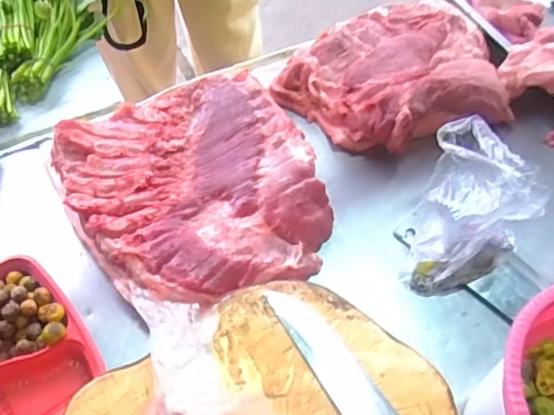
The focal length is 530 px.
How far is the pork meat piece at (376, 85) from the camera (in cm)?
82.0
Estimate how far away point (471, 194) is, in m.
0.60
